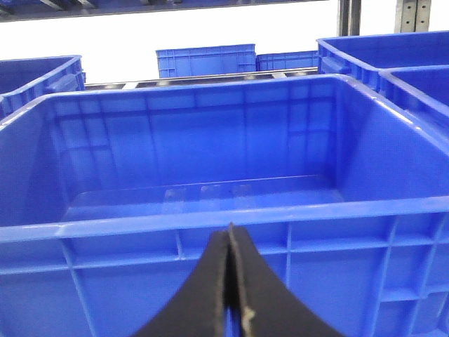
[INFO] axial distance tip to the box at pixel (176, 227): 7.9 centimeters.
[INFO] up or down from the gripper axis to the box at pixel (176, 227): Down.
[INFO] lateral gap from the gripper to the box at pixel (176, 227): Left 3.0 centimeters.
